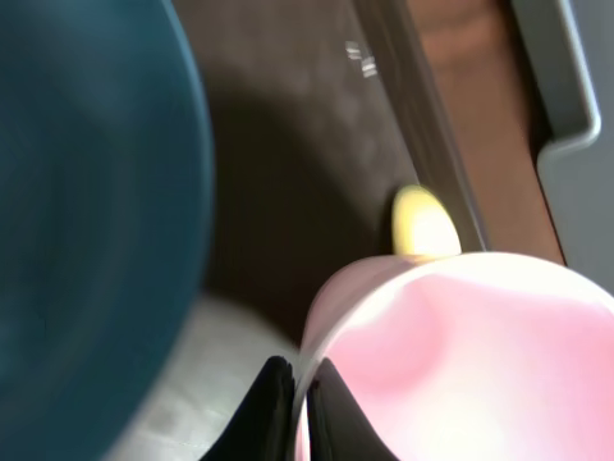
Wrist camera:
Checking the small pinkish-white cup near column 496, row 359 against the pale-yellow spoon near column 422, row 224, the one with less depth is the small pinkish-white cup.
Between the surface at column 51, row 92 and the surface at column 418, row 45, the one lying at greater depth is the surface at column 418, row 45.
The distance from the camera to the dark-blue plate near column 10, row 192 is 0.13 m.
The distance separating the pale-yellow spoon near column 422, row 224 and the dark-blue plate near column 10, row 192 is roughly 0.16 m.
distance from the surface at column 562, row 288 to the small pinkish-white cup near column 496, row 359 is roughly 0.04 m
